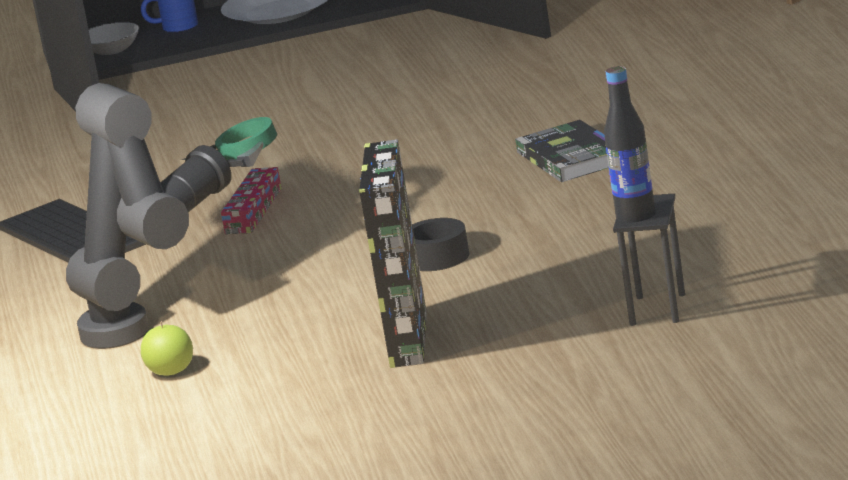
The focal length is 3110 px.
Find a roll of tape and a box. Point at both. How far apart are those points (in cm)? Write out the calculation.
Roll of tape: at (243, 130), depth ≈ 503.1 cm
Box: at (251, 200), depth ≈ 526.2 cm
Gap in the image plane ≈ 11.0 cm
Depth gap = 526.2 − 503.1 = 23.1 cm
Distance = √(gap in the image plane² + depth gap²) = √(11.0² + 23.1²) = 25.6 cm
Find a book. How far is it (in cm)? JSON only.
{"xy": [566, 150], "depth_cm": 529.6}
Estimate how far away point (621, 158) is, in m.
4.566
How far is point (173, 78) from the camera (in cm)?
604.3
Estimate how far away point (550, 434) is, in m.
4.368
